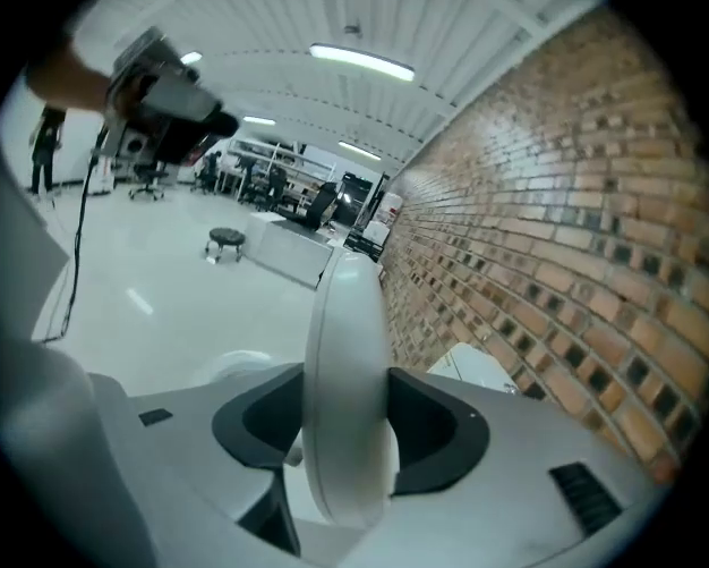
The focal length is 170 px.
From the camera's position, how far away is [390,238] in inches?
85.62

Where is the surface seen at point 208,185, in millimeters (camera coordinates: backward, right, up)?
(-3259, -3845, 2615)

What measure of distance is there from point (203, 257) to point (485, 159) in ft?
7.23

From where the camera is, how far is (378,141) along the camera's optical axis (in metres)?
3.56

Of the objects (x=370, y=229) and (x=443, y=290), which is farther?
(x=370, y=229)

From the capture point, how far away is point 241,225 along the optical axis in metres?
2.33

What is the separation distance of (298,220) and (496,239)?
2269 millimetres

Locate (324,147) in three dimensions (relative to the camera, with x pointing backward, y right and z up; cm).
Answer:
(-417.5, -85.7, 401.0)

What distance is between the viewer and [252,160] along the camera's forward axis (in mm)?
3638

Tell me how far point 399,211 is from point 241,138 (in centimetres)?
588.9

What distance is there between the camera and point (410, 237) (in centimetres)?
147.1

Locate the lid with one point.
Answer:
(344,370)

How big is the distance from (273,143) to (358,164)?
290.1 cm

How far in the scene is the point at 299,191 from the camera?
4.46 metres

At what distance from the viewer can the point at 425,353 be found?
0.70 meters

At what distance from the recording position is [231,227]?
205.1cm

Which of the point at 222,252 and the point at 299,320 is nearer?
the point at 299,320

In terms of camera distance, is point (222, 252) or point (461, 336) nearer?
point (461, 336)
